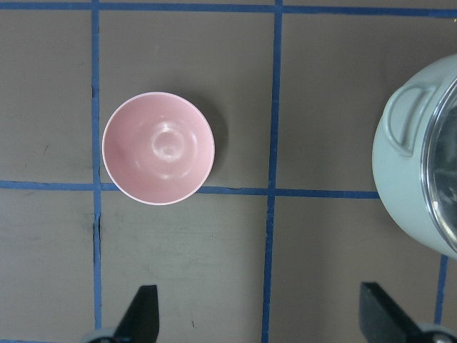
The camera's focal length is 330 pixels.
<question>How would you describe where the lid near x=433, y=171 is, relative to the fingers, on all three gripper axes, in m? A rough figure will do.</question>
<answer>0.18 metres right, 0.04 metres up, 0.16 metres forward</answer>
